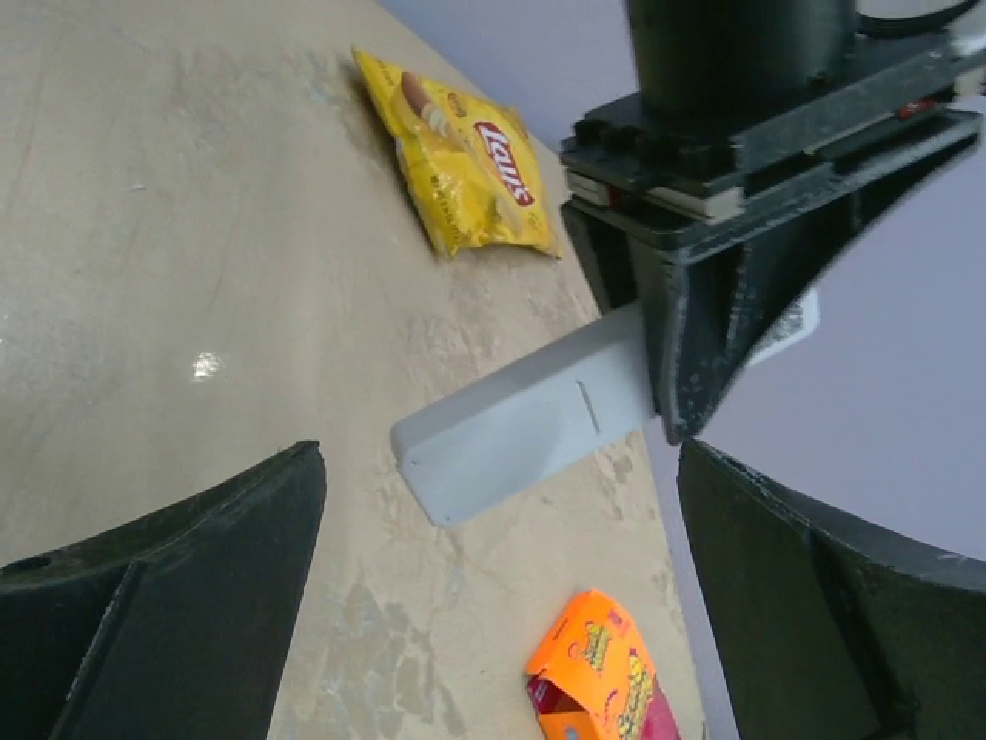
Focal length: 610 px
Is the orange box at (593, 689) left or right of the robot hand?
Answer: right
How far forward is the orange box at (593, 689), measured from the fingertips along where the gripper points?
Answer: 0.016 metres
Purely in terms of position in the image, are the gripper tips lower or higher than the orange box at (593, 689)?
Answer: higher
